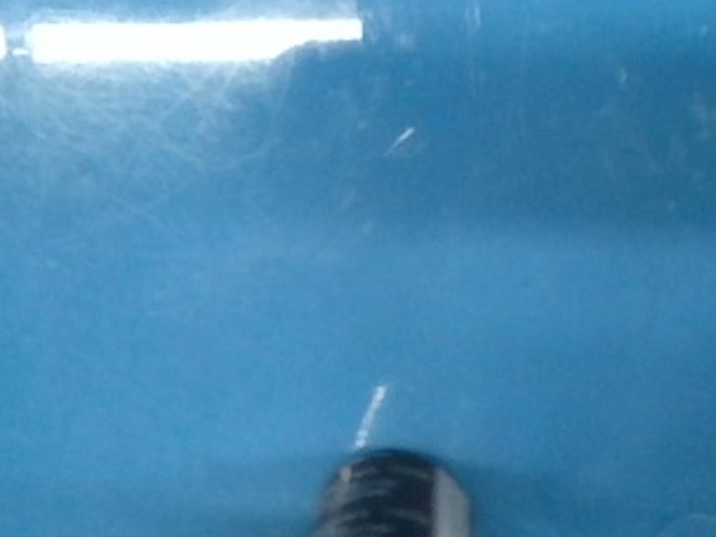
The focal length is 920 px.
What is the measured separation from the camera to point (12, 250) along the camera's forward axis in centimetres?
16.7

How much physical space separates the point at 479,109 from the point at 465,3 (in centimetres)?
1.7

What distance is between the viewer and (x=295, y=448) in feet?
0.55

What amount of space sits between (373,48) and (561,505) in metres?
0.09

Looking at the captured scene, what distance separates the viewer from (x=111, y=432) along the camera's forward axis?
17.2 cm

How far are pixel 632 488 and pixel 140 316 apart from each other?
0.10 metres

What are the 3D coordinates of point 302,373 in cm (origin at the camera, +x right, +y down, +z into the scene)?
(-1.0, 1.9, 16.5)

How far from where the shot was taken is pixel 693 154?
150 mm

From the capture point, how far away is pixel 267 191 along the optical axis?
160 millimetres

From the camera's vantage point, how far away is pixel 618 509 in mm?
164

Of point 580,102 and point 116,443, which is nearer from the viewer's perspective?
point 580,102

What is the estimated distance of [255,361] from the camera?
166mm

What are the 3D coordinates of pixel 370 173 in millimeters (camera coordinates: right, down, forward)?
(2, -16, 157)

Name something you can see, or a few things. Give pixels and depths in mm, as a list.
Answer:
- blue tray (36, 330): 170 mm

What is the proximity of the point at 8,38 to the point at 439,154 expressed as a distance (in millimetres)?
74

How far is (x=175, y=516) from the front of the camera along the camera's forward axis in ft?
0.57
